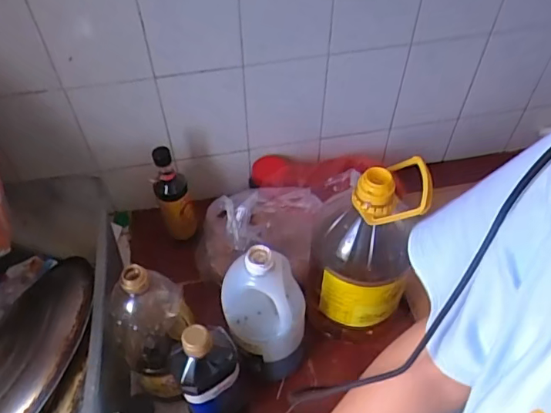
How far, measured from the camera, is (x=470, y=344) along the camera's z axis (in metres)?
0.341

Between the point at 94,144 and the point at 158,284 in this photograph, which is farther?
the point at 94,144

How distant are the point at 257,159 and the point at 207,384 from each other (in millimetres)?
477

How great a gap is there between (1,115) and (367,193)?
590 mm

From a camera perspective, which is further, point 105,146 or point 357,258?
point 105,146

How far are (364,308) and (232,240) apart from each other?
224 millimetres

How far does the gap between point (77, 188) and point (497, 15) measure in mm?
742

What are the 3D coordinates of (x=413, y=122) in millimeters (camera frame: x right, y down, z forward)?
(271, -166, 959)

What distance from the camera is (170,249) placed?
959 mm

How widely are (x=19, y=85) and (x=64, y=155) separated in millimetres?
145

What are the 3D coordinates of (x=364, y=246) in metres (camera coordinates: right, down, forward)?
(0.116, 0.052, 0.637)

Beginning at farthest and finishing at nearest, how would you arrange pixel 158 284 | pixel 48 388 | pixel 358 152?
pixel 358 152 > pixel 158 284 > pixel 48 388

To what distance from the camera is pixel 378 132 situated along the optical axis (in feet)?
3.182

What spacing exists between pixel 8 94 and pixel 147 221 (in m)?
0.354

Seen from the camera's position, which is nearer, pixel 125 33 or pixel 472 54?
pixel 125 33

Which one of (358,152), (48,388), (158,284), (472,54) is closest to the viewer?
(48,388)

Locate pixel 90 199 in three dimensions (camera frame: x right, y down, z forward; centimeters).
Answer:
(-30.1, -1.1, 77.5)

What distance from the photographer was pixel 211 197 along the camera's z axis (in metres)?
1.001

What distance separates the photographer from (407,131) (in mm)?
979

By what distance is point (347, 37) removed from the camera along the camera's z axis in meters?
0.793

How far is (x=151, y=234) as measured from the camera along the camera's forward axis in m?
0.977

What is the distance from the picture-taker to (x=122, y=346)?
2.086 feet

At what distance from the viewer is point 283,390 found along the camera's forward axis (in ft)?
2.529
